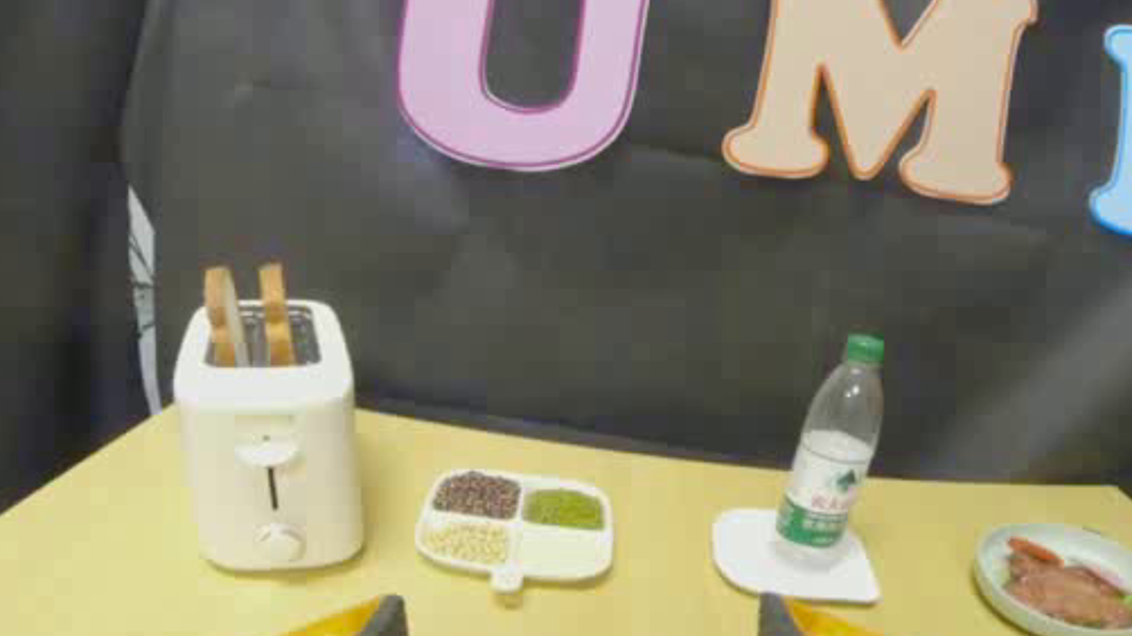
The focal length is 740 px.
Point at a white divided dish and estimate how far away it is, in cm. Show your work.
Pixel: (551, 551)
Opposite edges: (418, 522), (611, 546)
Span in pixels = √((611 − 418)² + (546 − 522)²) = 194 px
Real span ≈ 15.6 cm
Depth = focal length × real span / span in pixels = 740 × 15.6 / 194 = 59.5 cm
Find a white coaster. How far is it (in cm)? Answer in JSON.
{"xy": [830, 578], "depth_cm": 55.8}
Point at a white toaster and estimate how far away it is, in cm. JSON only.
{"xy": [269, 416], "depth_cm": 44.3}
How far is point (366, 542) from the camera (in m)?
0.549
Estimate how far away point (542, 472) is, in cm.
70.2
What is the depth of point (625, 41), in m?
0.745
